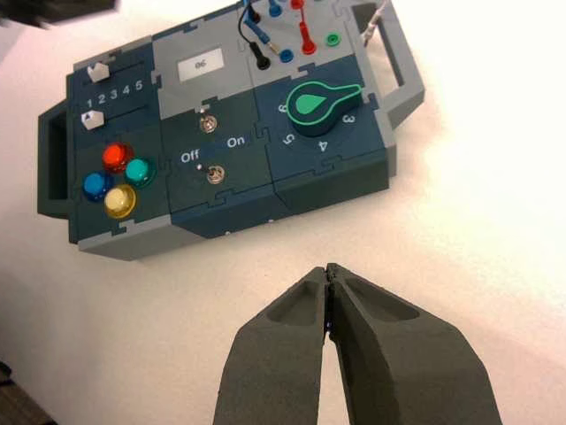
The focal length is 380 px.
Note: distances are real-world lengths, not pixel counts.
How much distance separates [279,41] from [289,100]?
85 mm

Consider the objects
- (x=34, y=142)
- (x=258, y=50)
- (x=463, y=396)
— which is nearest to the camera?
(x=463, y=396)

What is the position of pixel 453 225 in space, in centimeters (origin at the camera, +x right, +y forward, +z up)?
(16.3, 34.9, -1.2)

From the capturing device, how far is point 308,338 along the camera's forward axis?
8.1 centimetres

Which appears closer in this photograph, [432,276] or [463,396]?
[463,396]

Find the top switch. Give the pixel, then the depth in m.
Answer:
[208,122], 0.357 m

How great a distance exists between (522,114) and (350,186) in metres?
0.19

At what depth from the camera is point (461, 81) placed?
1.259 feet

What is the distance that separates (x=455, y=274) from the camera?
1.108 feet

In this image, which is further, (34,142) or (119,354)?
(34,142)

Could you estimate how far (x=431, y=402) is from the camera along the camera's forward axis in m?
0.07

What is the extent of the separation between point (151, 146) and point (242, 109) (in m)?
0.10

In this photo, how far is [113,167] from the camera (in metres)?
0.37

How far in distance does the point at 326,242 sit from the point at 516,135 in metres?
0.21

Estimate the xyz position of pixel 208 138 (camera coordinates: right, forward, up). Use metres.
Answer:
(-0.069, 0.355, 0.069)

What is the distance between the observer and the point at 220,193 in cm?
33.6

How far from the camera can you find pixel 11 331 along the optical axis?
46.2cm

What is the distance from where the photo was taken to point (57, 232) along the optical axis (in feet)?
1.58
